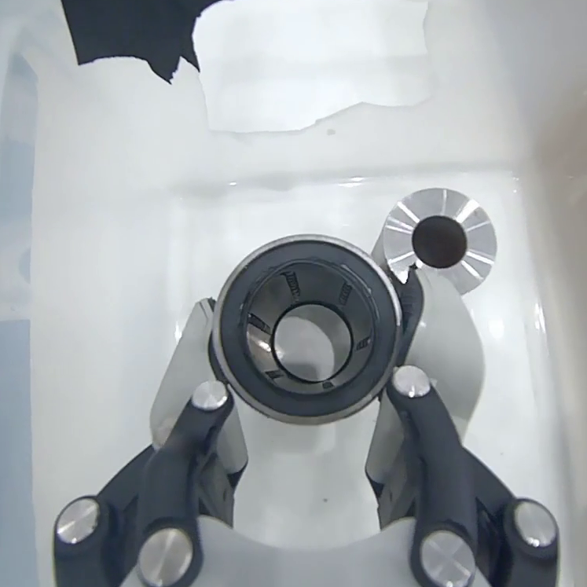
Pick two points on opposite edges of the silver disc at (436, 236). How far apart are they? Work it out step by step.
Physical span ~ 3.8 cm
Edges: (383, 226), (496, 249)
Span in pixels = sqrt((496 - 383)**2 + (249 - 226)**2) = 115 px
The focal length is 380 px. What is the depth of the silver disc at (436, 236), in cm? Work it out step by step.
Distance from the camera = focal length * physical span / span in pixels = 380 * 3.8 / 115 = 12.6 cm
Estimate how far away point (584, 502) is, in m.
0.146
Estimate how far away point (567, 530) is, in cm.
15.1
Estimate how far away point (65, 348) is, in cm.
11.3
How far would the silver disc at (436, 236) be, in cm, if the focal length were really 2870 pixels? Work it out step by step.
Distance from the camera = focal length * physical span / span in pixels = 2870 * 3.8 / 115 = 94.8 cm
